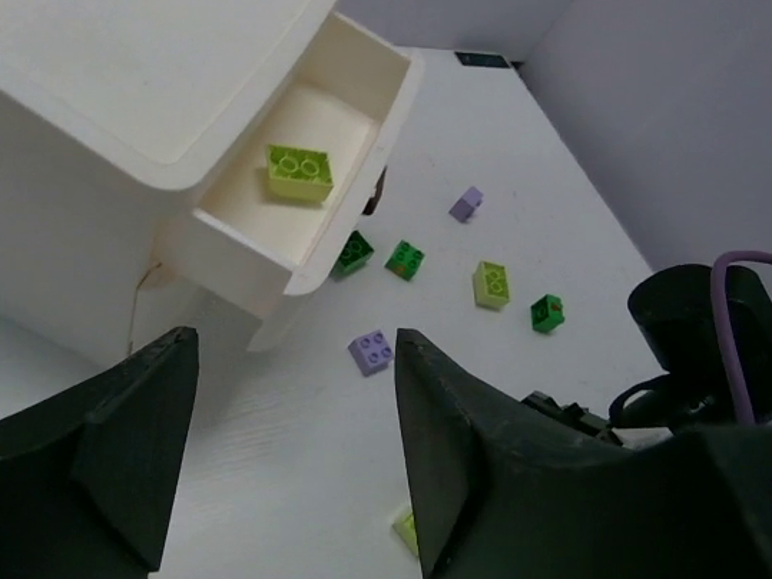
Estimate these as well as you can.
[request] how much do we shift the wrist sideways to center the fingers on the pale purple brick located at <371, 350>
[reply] Best guess: 5.9 cm to the right.
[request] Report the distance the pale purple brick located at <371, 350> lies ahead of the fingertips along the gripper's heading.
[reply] Approx. 20.4 cm.
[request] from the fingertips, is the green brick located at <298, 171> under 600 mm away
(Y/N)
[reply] Y
